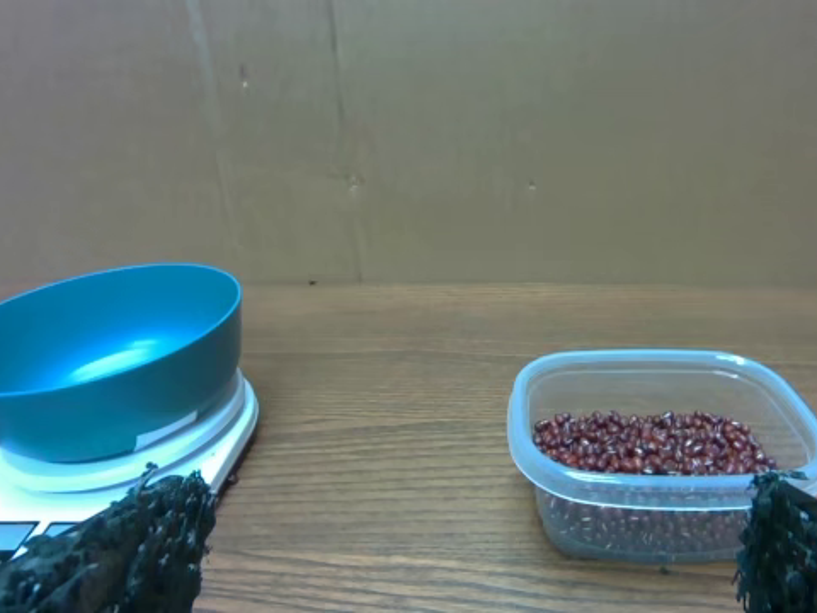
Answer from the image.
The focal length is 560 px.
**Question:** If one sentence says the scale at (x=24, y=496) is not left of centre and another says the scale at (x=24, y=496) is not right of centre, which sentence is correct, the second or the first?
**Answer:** the second

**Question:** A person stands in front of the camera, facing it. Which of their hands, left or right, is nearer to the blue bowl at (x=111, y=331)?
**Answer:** right

